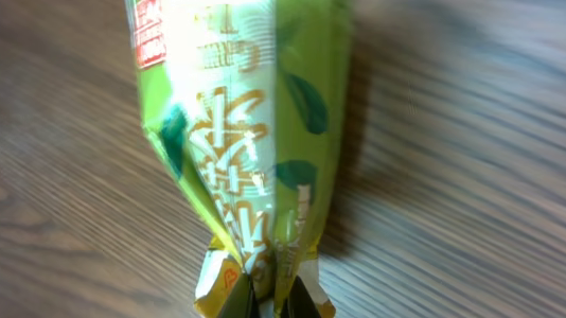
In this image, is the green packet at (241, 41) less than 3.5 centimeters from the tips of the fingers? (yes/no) no
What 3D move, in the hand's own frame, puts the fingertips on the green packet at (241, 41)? left 0.7 centimeters, up 6.5 centimeters, forward 1.4 centimeters
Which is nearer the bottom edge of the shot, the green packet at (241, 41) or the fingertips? the fingertips
